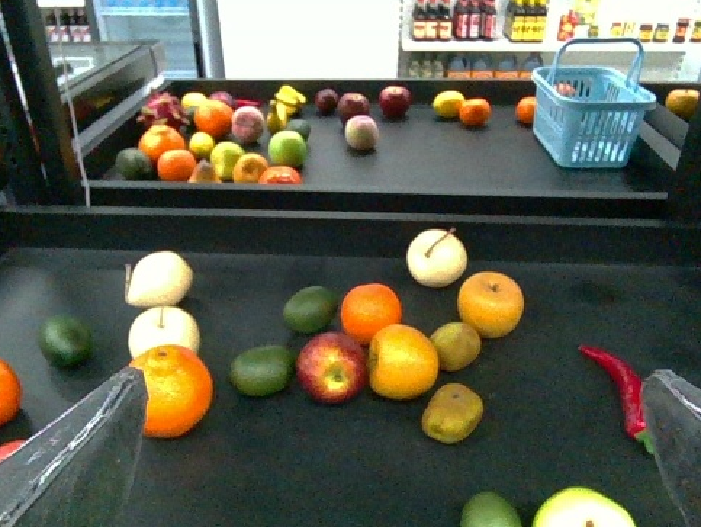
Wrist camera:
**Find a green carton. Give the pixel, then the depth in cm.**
I don't see a green carton.

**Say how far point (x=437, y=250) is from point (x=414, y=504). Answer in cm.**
40.4cm or so.

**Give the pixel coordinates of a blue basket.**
(x=585, y=115)

